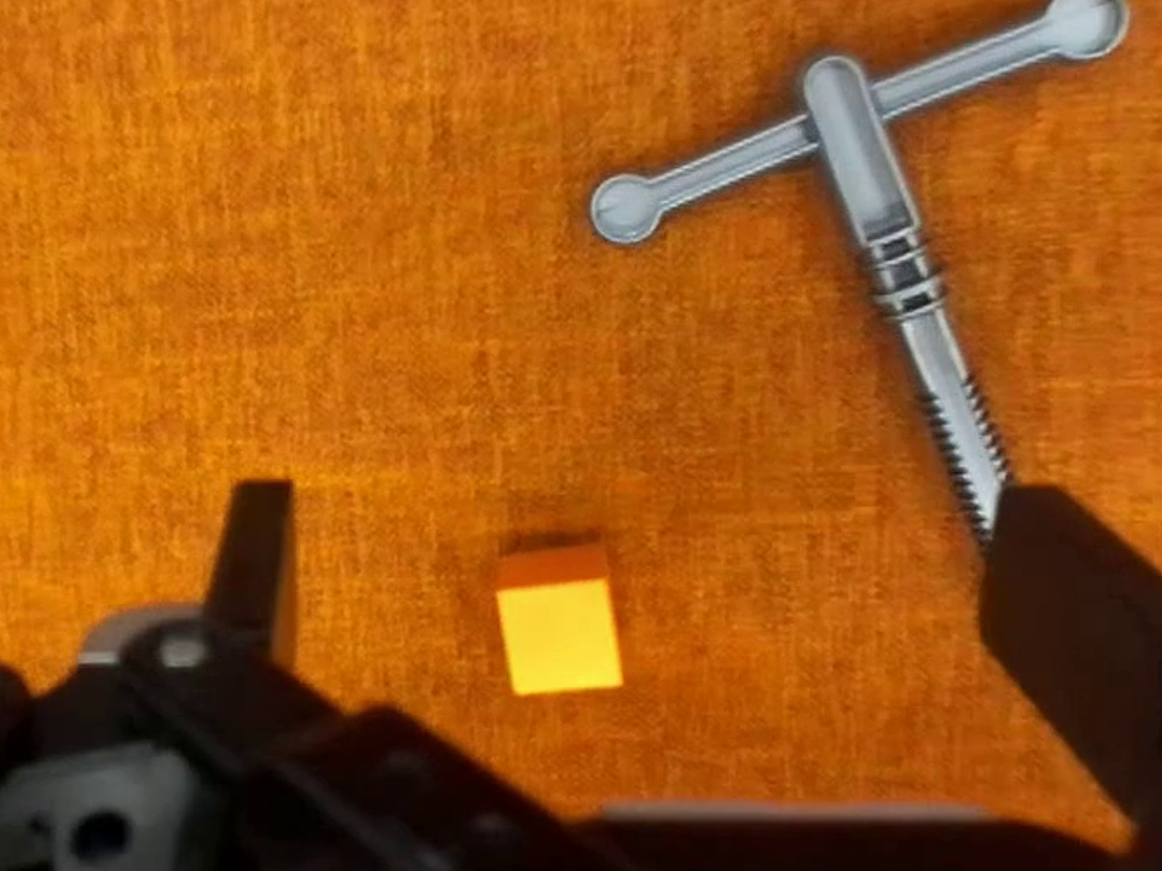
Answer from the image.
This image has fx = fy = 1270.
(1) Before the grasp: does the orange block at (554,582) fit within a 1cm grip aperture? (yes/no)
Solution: no
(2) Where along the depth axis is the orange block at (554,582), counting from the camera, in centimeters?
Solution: Looks like 28cm.
